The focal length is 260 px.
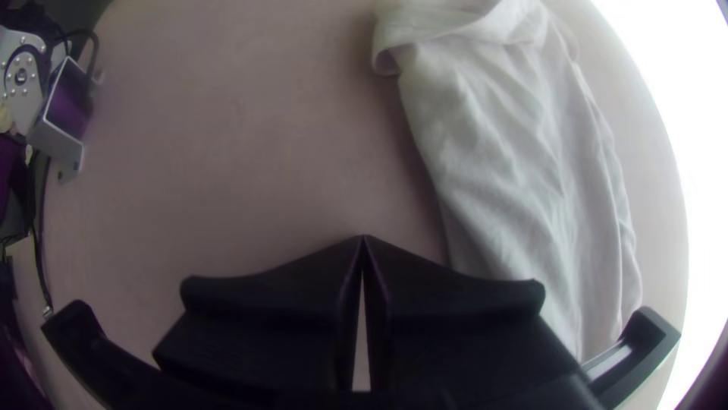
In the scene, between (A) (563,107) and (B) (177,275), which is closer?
(B) (177,275)

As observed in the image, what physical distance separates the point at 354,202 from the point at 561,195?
114mm

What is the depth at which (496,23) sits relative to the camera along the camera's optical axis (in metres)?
0.126

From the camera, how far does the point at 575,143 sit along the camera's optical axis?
125 millimetres

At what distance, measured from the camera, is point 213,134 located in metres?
0.118

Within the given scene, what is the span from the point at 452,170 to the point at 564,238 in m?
0.077

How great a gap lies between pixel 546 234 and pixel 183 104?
20.8 centimetres

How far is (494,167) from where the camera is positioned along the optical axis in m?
0.108

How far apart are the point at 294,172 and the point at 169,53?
14.0cm

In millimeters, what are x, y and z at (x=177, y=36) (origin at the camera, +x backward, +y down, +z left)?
(-137, -103, 140)

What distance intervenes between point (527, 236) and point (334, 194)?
9.3cm

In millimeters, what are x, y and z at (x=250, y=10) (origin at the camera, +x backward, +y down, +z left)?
(-142, -114, 79)

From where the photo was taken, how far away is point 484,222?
103mm

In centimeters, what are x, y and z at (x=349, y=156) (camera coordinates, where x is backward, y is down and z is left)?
(-11.7, -0.8, 0.7)

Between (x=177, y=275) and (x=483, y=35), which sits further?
(x=483, y=35)

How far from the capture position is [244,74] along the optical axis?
0.419 ft

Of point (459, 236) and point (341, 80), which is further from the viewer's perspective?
point (341, 80)

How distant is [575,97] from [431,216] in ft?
0.458

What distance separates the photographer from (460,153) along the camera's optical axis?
0.109 meters

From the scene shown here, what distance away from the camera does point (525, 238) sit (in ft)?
0.340

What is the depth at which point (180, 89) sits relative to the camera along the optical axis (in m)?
0.125
